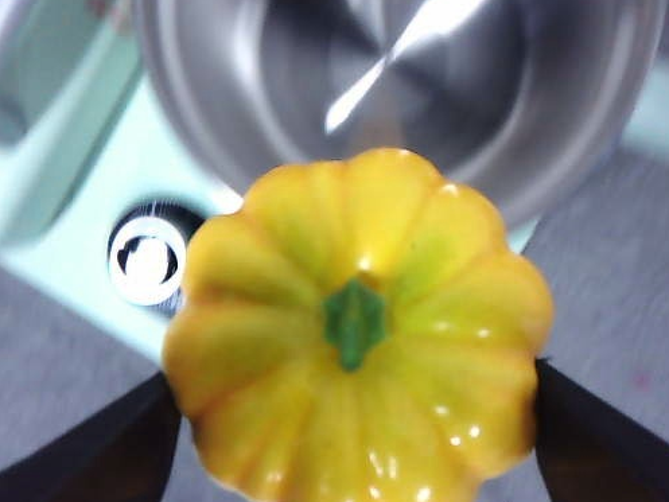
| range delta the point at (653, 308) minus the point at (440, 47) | 3.2 inches |
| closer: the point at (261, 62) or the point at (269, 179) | the point at (269, 179) |
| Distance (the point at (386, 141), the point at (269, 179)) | 5.4 inches |
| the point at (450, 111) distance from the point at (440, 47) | 1.0 inches |
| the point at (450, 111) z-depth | 9.3 inches |
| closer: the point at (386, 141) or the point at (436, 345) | the point at (436, 345) |
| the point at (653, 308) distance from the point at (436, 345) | 10.4 inches |
